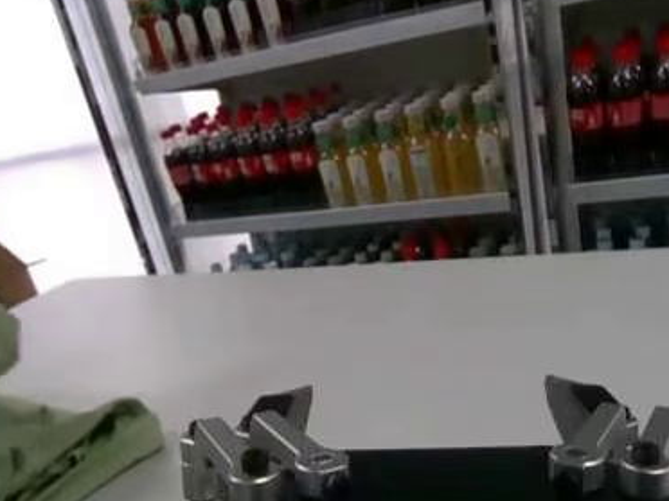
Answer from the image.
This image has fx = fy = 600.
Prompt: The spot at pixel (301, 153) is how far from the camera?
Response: 53.4 in

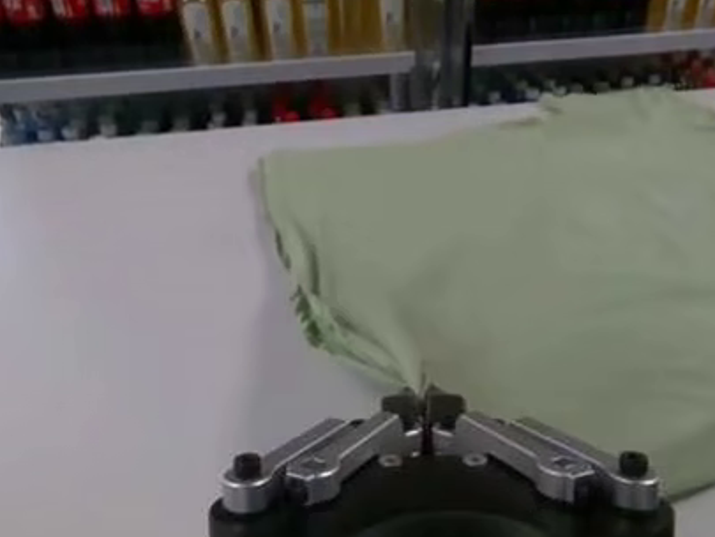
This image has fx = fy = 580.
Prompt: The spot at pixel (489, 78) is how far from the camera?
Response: 55.9 in

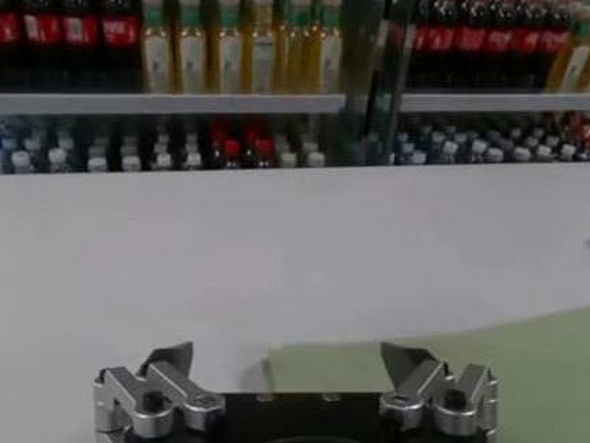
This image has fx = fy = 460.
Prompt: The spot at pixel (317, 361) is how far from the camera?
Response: 10.9 in

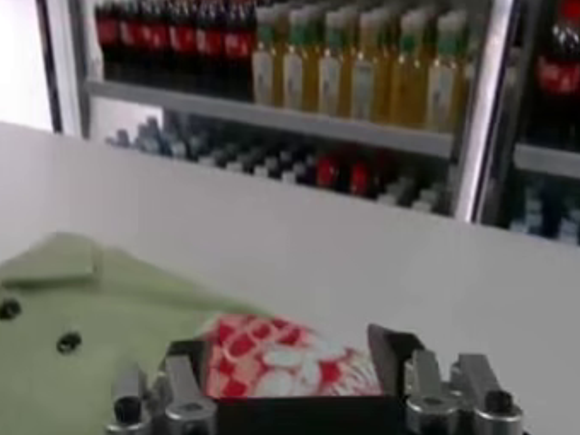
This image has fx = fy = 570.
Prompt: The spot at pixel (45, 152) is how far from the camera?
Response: 26.7 in

